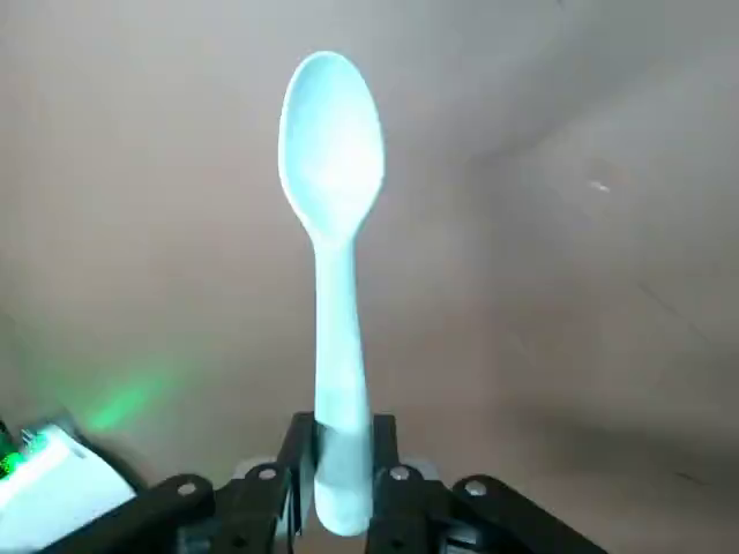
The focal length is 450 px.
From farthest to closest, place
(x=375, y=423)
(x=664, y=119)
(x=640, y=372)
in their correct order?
1. (x=640, y=372)
2. (x=664, y=119)
3. (x=375, y=423)

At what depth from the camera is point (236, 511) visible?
0.09 meters

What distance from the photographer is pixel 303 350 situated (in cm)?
29.8

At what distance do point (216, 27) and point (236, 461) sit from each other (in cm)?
33.6

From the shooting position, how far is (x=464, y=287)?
0.23m

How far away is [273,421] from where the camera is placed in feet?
1.13

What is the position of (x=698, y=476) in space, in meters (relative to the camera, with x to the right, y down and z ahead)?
(0.161, 0.097, 0.218)

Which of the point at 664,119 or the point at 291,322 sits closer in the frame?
the point at 664,119

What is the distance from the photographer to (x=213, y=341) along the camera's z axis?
0.34 m

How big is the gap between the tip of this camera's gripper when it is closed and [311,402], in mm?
168

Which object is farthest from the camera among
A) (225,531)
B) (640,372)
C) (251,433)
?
(251,433)

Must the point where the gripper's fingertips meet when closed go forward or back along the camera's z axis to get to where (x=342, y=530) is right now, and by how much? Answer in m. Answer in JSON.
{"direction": "back", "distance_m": 0.019}

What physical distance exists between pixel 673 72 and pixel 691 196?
4.7 centimetres

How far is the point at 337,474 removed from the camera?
134 mm

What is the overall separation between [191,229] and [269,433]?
0.17 meters

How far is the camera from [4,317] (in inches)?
18.51

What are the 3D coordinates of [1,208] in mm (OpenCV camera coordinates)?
(-318, -61, 383)

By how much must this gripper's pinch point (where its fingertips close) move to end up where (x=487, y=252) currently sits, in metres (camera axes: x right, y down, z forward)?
(0.065, -0.068, 0.060)

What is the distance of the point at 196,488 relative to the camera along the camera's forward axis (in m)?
0.10

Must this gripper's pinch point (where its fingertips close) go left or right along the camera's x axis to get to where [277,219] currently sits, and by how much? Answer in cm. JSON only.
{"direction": "left", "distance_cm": 4.6}

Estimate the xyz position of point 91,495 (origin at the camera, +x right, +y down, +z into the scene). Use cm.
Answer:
(-28.8, 22.4, 45.7)

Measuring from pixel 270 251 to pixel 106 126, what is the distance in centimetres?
13.8

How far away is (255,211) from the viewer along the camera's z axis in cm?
26.6

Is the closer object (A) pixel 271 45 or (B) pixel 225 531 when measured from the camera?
(B) pixel 225 531

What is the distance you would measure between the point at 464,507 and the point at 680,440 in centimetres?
17.5

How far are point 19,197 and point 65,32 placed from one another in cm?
16.3

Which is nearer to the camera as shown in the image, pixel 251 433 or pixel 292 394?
pixel 292 394
